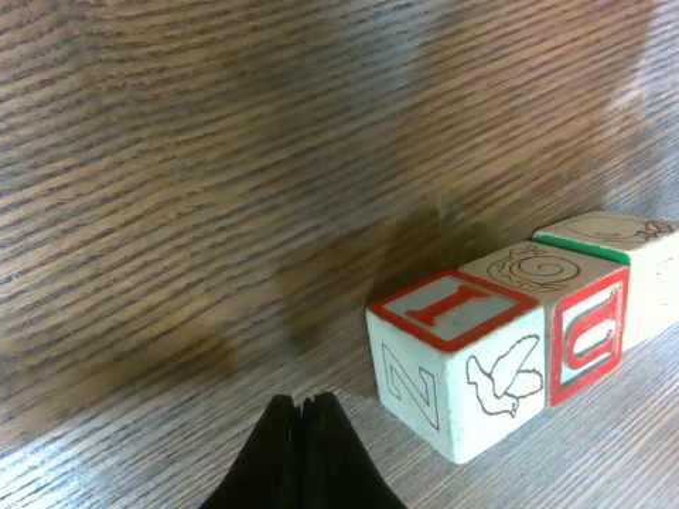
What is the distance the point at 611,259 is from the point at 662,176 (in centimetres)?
7.5

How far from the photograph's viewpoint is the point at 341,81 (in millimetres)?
99

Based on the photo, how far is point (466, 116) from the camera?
12.0 cm

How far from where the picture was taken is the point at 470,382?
0.10 meters

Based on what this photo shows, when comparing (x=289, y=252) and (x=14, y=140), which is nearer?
(x=14, y=140)

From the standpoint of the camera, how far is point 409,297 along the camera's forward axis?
11.6 centimetres

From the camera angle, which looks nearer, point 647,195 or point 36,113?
point 36,113

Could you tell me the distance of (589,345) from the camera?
0.12 m

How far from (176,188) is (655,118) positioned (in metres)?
0.16

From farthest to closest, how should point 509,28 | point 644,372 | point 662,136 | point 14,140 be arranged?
point 644,372 > point 662,136 > point 509,28 > point 14,140

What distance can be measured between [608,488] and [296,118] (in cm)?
22.6

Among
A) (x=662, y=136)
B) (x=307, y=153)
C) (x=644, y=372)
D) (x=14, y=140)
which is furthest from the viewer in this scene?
(x=644, y=372)

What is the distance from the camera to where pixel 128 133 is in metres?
0.08

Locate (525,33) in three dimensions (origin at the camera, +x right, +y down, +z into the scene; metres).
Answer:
(0.049, -0.058, 0.124)

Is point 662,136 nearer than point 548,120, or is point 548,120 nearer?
point 548,120

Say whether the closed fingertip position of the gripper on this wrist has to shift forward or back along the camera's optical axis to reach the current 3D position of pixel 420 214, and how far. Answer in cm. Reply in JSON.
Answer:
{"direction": "forward", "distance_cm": 2.5}

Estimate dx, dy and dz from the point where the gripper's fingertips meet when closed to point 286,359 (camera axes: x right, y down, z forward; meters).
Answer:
(-0.005, -0.009, 0.014)

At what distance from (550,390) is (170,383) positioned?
0.09m

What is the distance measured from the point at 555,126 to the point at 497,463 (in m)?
0.12

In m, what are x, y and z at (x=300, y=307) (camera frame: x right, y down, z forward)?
(-0.009, 0.012, 0.107)

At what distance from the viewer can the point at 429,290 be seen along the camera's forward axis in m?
0.12

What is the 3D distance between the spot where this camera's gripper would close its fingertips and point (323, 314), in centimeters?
2.6

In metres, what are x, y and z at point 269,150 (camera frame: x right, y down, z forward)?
(-0.015, -0.022, 0.094)

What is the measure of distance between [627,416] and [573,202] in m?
0.12

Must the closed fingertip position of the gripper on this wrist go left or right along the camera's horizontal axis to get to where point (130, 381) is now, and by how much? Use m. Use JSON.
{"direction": "left", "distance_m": 0.035}

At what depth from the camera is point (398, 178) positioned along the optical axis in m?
0.11

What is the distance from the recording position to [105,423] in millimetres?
90
